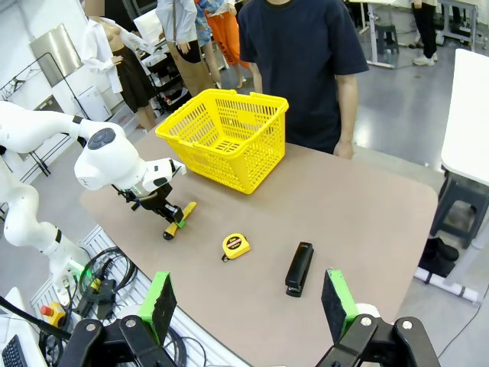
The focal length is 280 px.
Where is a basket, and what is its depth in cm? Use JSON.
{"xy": [226, 134], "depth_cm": 99.0}
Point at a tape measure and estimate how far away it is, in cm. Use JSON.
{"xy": [234, 245], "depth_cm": 66.9}
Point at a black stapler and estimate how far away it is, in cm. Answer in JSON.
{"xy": [301, 261], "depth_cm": 56.7}
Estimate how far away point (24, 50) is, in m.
2.553
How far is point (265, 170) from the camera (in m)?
0.780
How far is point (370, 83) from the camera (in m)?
2.703
